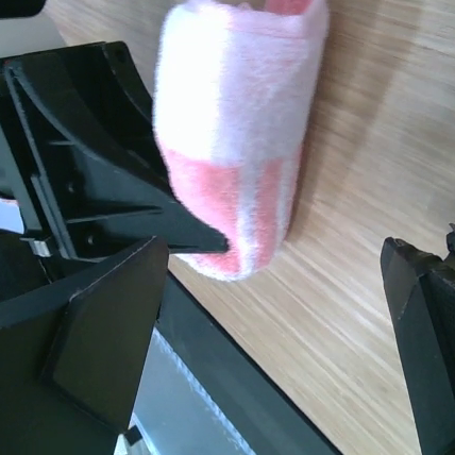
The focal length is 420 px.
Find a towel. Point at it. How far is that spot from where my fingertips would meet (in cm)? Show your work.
Where the fingertips would meet: at (272, 249), depth ≈ 14.9 cm
Towel: at (237, 71), depth ≈ 14.6 cm
Forward = object depth - fingertip depth = 14.6 - 14.9 = -0.3 cm
Right of the fingertips ≈ -1.2 cm
Down from the fingertips ≈ -6.3 cm
Straight-line distance = sqrt(forward^2 + right^2 + down^2) = sqrt((-0.3)^2 + (-1.2)^2 + (-6.3)^2) = 6.4 cm
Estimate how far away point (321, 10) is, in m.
0.154
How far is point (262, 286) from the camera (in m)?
0.274
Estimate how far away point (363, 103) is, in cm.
16.8
